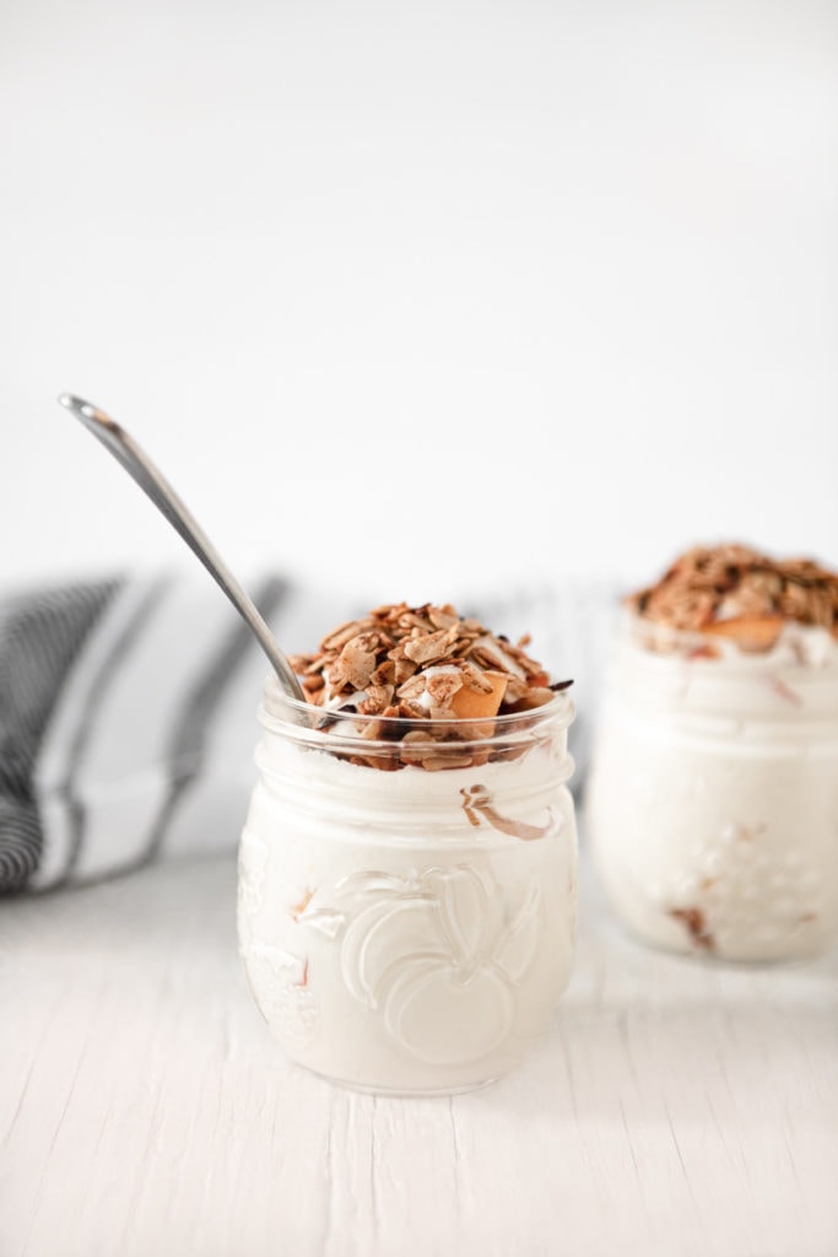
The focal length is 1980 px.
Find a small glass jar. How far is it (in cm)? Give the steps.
Location: (409, 890)
Edge pixels: (401, 1094), (416, 721)
Size in the image = √((416 − 401)² + (1094 − 721)²) = 373 px
Real size ≈ 9.0 cm
Depth = focal length × real size ÷ size in the image = 1980 × 9.0 ÷ 373 = 47.8 cm
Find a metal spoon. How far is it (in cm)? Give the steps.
Location: (184, 527)
Edge pixels: (68, 394), (304, 700)
Size in the image = √((304 − 68)² + (700 − 394)²) = 386 px
Real size ≈ 8.7 cm
Depth = focal length × real size ÷ size in the image = 1980 × 8.7 ÷ 386 = 44.6 cm
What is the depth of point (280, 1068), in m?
0.502
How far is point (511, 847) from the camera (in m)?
0.477
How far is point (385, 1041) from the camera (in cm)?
47.5
